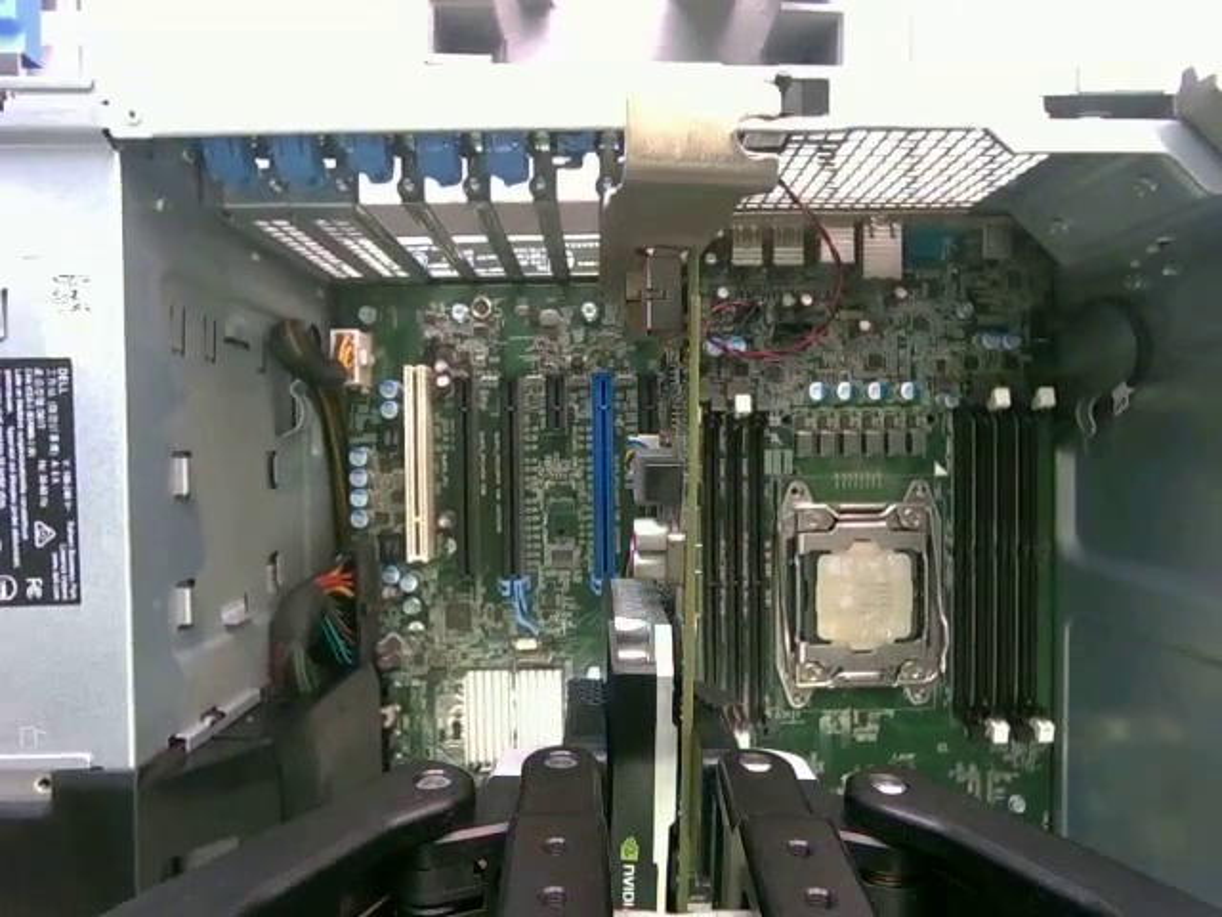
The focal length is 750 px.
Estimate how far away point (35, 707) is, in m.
0.19
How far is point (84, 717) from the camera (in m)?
0.20
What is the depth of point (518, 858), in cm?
7.9
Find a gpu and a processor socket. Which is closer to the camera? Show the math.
Gpu: pixel (640, 690), depth ~ 12.5 cm
Processor socket: pixel (860, 583), depth ~ 33.6 cm
Compare the depths: 12.5 < 33.6
Closer: gpu
